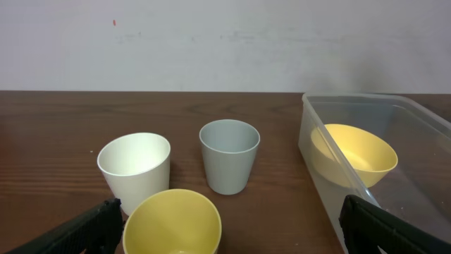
Query: Does dragging the white cup at pixel 134,157 rightward take it away from the middle of the image?
Result: No
Query: Is a small leftward camera yaw a good way to centre the container at pixel 411,192?
Result: No
Query: After mirroring the image left-to-right, is the container at pixel 411,192 on the left or right side?
Result: Left
